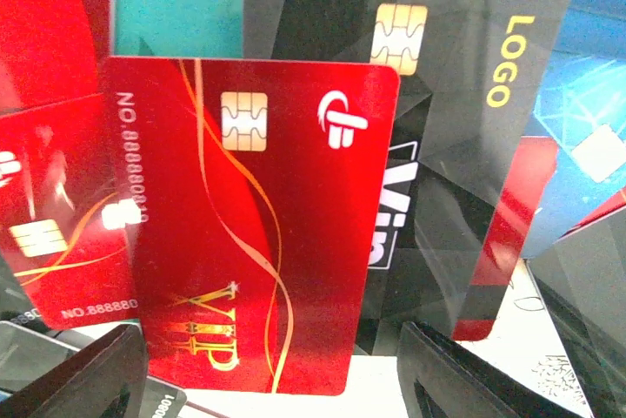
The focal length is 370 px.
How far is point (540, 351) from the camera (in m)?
0.104
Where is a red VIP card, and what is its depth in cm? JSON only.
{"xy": [252, 138], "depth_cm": 7.3}
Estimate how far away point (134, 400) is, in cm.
9.1
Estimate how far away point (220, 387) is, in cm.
10.4
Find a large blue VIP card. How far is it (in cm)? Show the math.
Pixel: (176, 28)
Edges: (114, 29), (242, 29)
Size in pixels = 242 - 114 = 128 px
Real size ~ 2.4 cm
Depth = focal length * real size / size in pixels = 370 * 2.4 / 128 = 6.9 cm
